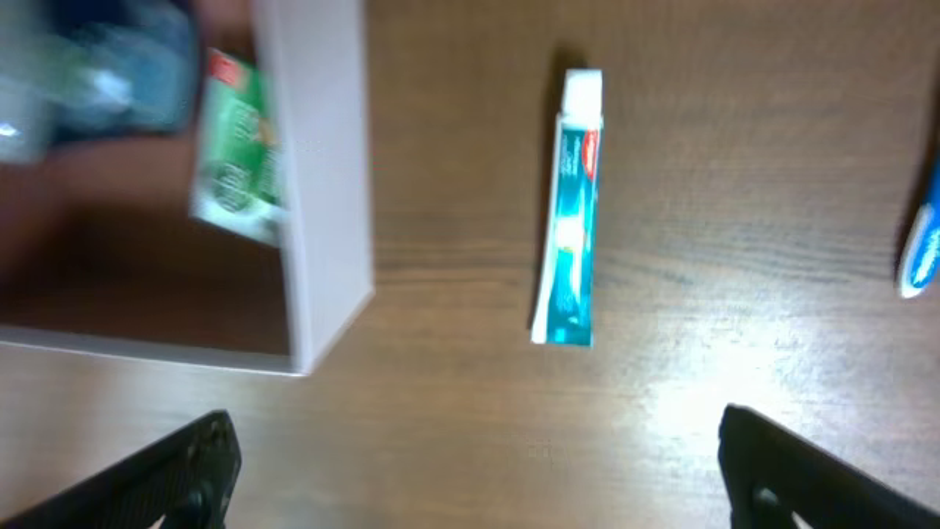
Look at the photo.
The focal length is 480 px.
If the camera image were flipped horizontally, on which side of the green packet at (237, 190) would the teal packet at (563, 306) appear, right or left?
Answer:
Left.
To pass between the green packet at (237, 190) and the white cap at (582, 100) without going around either, which side of the white cap at (582, 100) should the fingers skim past, left or right?
Answer:
Left.
Which has less clearance from the photo's top edge, the green packet at (237, 190) or the teal packet at (563, 306)?
Answer:
The green packet.
